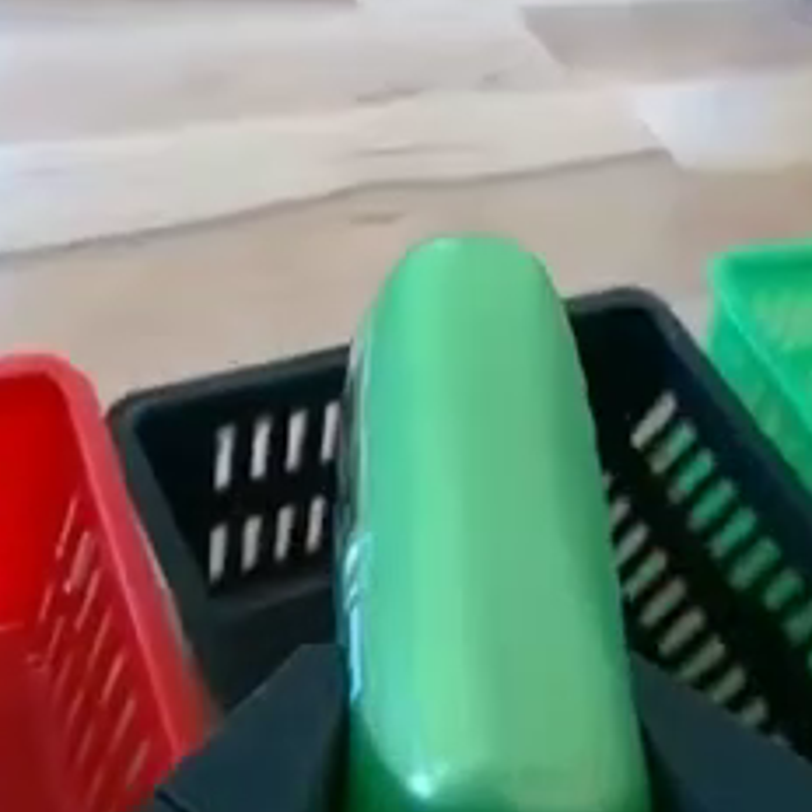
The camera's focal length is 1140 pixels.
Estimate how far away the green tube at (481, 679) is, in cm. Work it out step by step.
Physical span ≈ 2.1 cm
Opposite edges: (347, 681), (631, 677)
Span in pixels = √((631 − 347)² + (681 − 677)²) = 284 px
Distance from the camera = focal length × physical span ÷ span in pixels = 1140 × 2.1 ÷ 284 = 8.4 cm
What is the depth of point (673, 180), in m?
0.399
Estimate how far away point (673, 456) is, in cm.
22.9
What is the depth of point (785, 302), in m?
0.266
